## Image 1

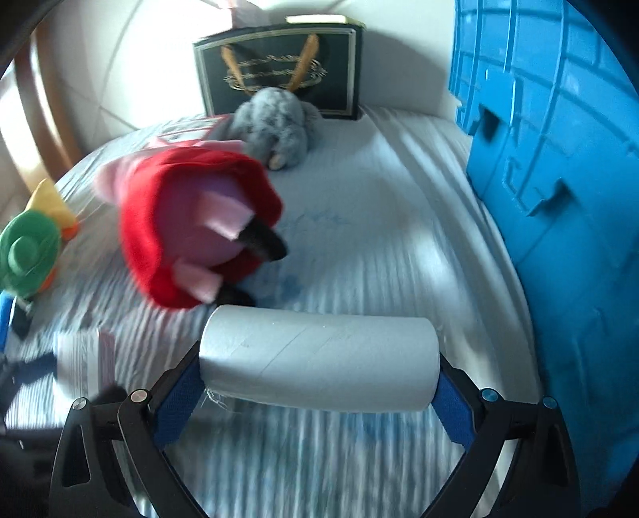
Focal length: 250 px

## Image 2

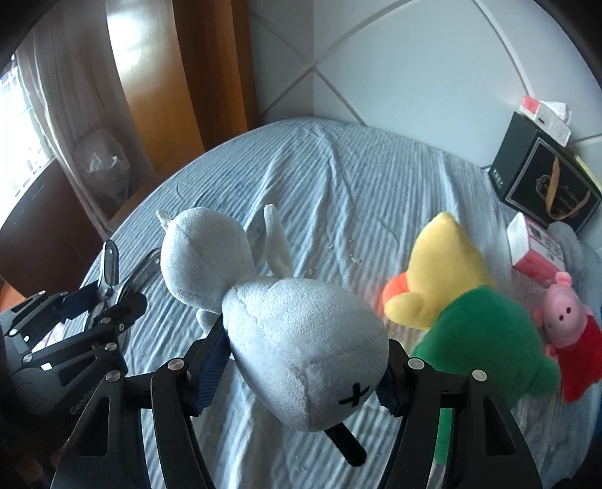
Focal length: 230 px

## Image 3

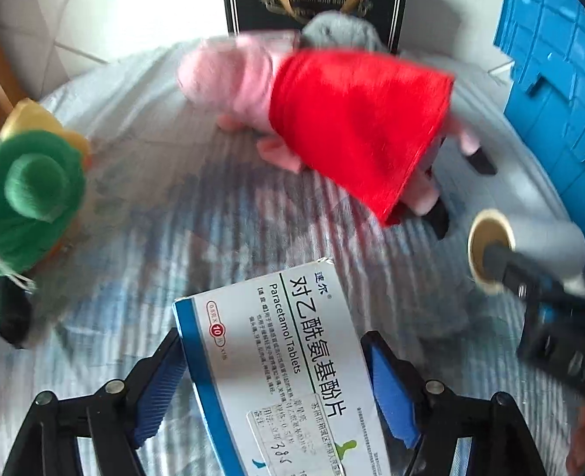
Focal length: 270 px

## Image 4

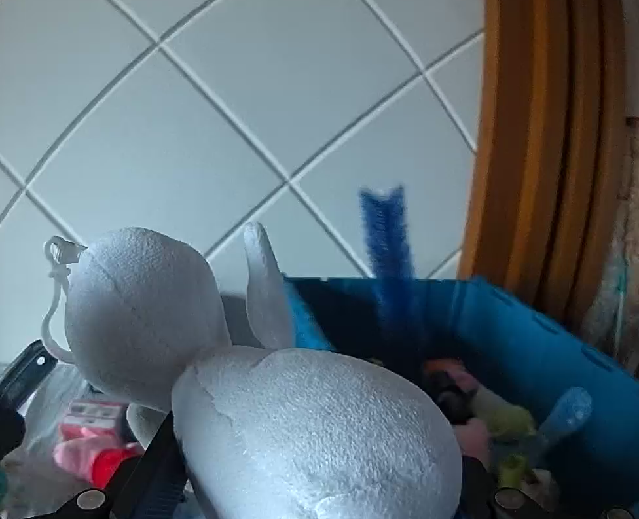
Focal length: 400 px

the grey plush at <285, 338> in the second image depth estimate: 2.8 in
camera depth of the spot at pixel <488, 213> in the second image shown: 11.8 in
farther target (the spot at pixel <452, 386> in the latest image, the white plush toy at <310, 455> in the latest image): the spot at pixel <452, 386> in the latest image
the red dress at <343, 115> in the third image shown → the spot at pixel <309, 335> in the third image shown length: 4.3 in
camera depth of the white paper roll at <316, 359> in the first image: 3.5 in
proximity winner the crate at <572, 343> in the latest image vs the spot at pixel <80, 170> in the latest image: the crate at <572, 343> in the latest image
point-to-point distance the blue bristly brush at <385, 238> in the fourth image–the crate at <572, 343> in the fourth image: 12.7 in
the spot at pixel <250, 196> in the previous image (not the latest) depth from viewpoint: 6.0 in
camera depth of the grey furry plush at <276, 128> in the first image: 9.3 in
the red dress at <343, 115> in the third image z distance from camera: 5.1 in
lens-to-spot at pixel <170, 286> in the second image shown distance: 4.1 in
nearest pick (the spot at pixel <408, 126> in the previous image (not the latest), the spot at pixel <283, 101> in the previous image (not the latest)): the spot at pixel <408, 126> in the previous image (not the latest)
